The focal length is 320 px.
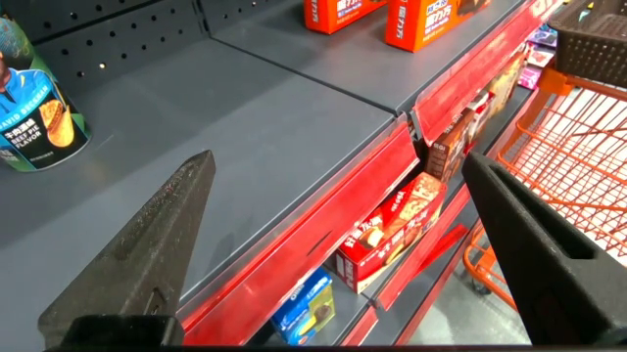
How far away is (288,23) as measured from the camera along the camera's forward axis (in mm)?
381

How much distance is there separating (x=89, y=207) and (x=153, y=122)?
0.088m

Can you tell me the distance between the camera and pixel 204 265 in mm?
177

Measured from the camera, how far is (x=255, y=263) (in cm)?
18.4

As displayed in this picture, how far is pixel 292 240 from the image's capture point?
197mm

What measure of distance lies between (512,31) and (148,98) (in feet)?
1.280

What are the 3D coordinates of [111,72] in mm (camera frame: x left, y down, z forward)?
(202, -105, 318)

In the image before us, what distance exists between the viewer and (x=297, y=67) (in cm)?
31.0

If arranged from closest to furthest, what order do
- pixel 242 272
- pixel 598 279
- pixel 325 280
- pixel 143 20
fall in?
pixel 598 279
pixel 242 272
pixel 143 20
pixel 325 280

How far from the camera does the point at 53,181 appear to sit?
0.231 meters

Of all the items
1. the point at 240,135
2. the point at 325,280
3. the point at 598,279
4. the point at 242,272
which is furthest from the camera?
the point at 325,280

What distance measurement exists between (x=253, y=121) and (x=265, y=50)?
12.0 centimetres

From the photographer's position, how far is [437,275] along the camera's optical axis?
30.88 inches

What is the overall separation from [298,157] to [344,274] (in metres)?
0.372

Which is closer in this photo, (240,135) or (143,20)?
(240,135)

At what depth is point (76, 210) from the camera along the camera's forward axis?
8.31 inches

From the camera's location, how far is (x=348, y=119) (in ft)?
0.826

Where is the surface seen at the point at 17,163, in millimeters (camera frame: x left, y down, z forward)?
(215, -10, 231)

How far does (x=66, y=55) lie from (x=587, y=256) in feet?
1.253

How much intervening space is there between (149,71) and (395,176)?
265mm

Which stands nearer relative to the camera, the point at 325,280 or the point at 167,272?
the point at 167,272

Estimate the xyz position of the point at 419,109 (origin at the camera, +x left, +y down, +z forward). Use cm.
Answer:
(-8.3, -5.4, 25.3)

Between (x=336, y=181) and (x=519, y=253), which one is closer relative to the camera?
(x=519, y=253)
